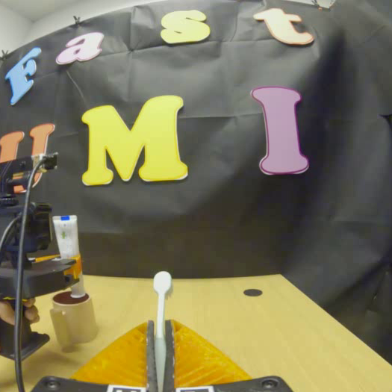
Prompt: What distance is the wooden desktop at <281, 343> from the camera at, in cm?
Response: 34.1 centimeters

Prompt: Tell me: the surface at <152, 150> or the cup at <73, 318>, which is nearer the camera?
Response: the cup at <73, 318>

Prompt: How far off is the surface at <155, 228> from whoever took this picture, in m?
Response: 0.744 meters

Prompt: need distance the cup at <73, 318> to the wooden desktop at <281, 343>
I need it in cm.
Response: 38.0 centimeters

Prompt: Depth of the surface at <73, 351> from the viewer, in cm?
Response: 29.6 centimeters

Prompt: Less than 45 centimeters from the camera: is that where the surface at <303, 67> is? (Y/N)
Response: N

